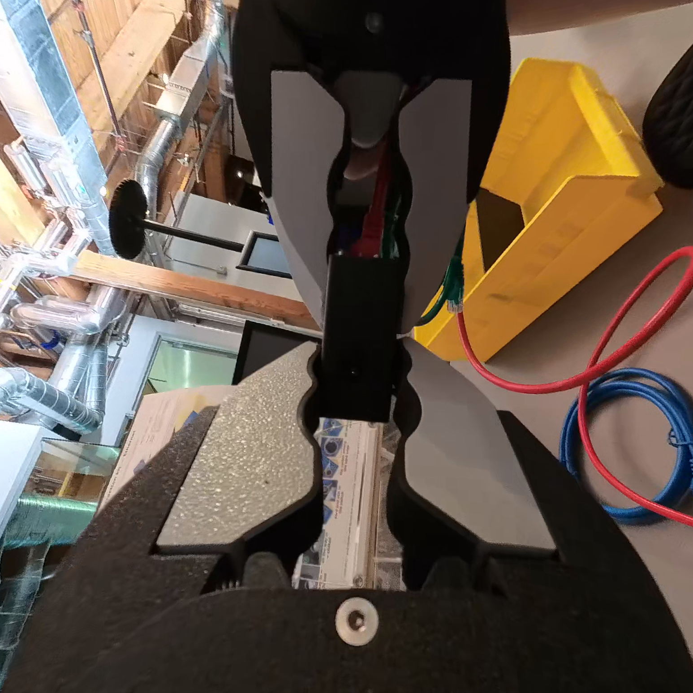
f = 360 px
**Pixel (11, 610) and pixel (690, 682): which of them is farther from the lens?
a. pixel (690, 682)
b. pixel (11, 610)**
b.

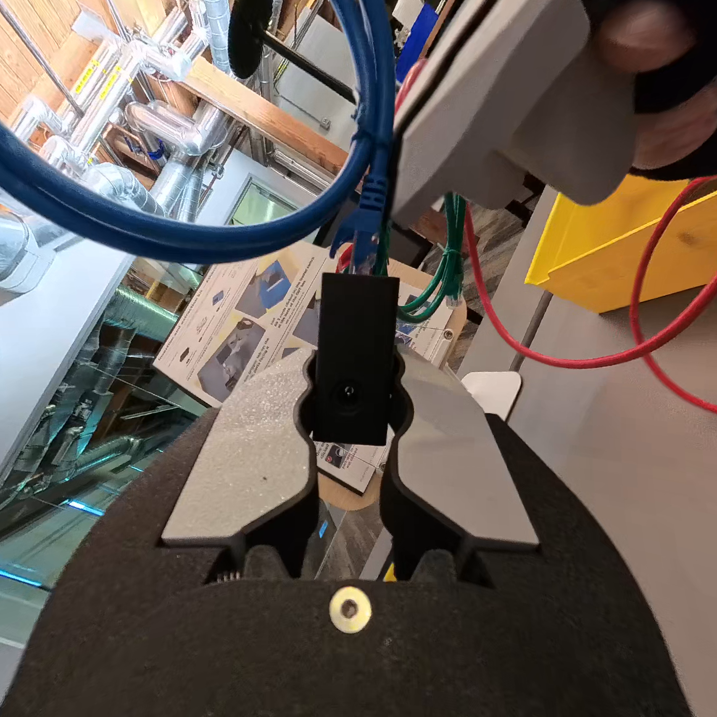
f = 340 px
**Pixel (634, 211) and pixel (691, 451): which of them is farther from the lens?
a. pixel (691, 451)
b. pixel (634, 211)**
b.

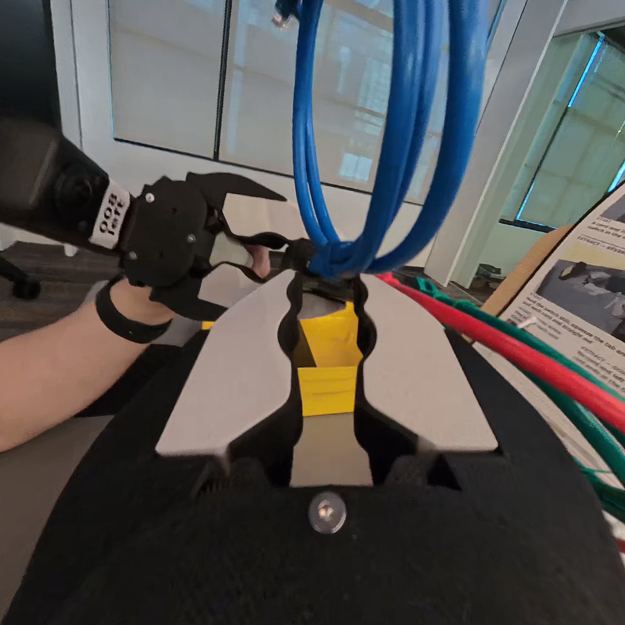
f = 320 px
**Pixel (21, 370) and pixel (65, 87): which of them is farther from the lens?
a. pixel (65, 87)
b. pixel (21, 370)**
a.

